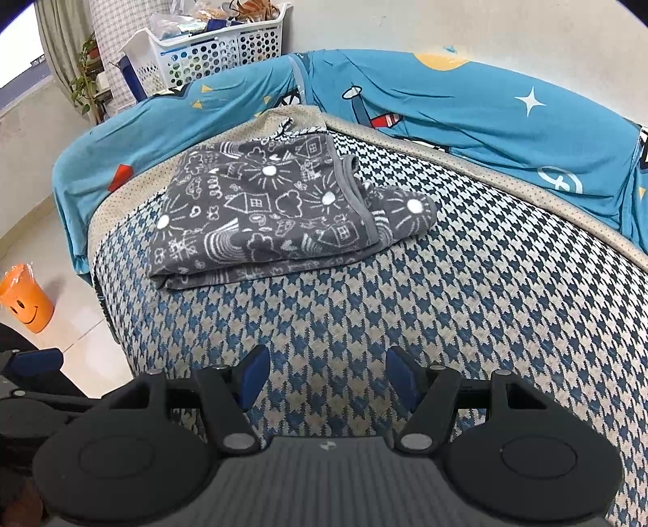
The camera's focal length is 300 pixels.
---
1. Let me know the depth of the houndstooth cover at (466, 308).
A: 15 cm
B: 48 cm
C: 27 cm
C: 27 cm
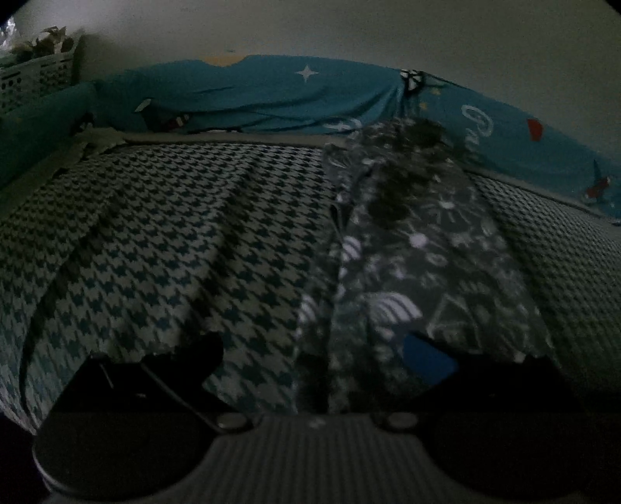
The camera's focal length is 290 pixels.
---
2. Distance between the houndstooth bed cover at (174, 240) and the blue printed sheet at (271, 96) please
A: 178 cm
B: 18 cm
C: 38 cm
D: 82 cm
C: 38 cm
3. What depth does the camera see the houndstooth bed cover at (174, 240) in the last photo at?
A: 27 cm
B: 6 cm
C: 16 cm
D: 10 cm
A: 27 cm
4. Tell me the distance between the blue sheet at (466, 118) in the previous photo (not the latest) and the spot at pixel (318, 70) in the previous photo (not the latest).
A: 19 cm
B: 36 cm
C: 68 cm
B: 36 cm
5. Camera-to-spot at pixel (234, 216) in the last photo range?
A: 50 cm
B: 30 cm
B: 30 cm
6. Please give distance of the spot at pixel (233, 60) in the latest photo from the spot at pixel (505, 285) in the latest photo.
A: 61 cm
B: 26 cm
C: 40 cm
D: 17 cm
A: 61 cm
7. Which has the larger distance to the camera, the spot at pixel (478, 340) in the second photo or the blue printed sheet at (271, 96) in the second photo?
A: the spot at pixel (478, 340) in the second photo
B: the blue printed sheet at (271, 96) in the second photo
B: the blue printed sheet at (271, 96) in the second photo
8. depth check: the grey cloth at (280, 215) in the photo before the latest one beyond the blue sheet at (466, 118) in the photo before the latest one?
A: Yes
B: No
B: No
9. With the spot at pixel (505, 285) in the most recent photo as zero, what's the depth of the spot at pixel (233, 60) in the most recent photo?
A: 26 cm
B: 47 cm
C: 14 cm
A: 26 cm
